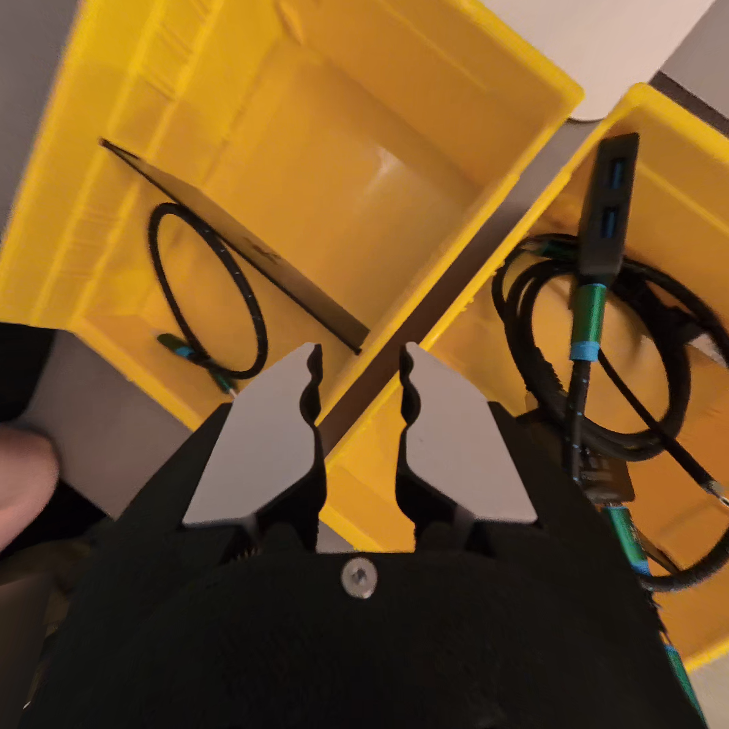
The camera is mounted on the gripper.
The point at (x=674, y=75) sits 18.6 cm from the camera.
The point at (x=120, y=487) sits 34.5 cm from the camera.
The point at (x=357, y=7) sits 15.5 cm from the camera.
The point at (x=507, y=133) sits 15.6 cm from the camera.
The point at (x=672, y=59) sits 18.5 cm from the camera.
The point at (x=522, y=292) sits 19.7 cm from the camera.
